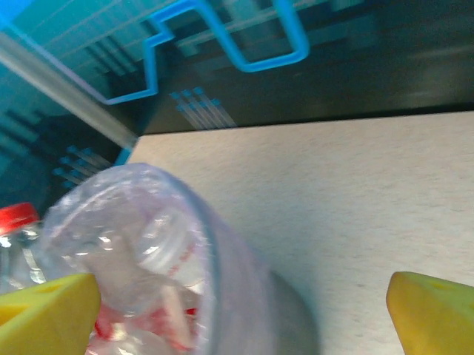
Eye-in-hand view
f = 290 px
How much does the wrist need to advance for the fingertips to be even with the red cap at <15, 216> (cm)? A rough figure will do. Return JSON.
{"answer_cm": 11}

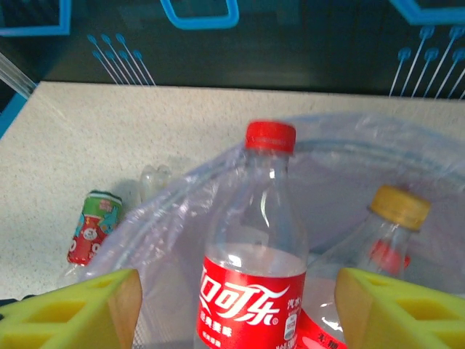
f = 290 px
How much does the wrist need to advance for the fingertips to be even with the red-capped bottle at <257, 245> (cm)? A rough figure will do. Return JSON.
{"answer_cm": 5}

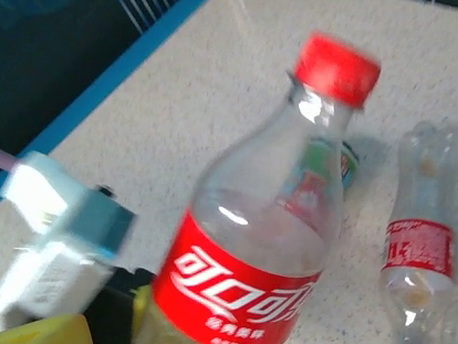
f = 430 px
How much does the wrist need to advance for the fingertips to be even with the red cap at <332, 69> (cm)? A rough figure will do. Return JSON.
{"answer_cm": 9}

